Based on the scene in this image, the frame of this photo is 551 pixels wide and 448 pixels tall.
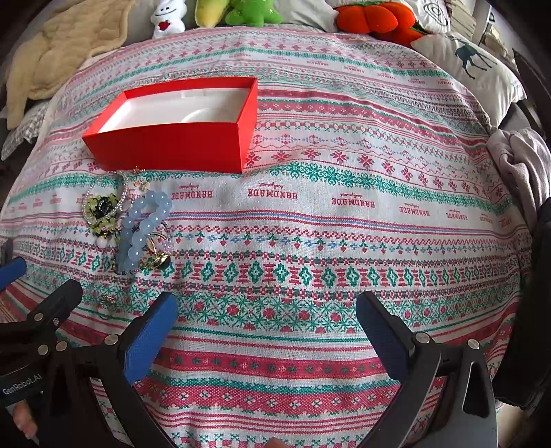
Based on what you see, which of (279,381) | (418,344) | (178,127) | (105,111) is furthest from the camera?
(105,111)

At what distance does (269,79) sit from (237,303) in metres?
0.29

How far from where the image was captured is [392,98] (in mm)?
264

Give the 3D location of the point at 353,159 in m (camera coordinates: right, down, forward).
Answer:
(0.083, -0.073, 0.191)

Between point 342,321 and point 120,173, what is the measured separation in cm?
24.7

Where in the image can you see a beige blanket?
(45, 55)

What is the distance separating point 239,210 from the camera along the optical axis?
0.17 metres

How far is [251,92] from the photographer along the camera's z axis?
6.37 inches

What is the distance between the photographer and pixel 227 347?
11.7cm

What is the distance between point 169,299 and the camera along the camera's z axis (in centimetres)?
9.6

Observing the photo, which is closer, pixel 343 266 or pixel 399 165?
pixel 343 266

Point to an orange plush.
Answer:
(375, 19)

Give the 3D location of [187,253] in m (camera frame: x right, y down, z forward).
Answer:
(-0.065, 0.016, 0.158)

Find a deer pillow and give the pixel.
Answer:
(468,65)

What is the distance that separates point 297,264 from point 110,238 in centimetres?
17.0

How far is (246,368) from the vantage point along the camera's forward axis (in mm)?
113

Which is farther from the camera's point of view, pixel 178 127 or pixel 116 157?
pixel 116 157

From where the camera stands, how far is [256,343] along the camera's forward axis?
11.8 centimetres

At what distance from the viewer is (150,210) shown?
17.2 cm

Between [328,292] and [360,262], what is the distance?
37mm
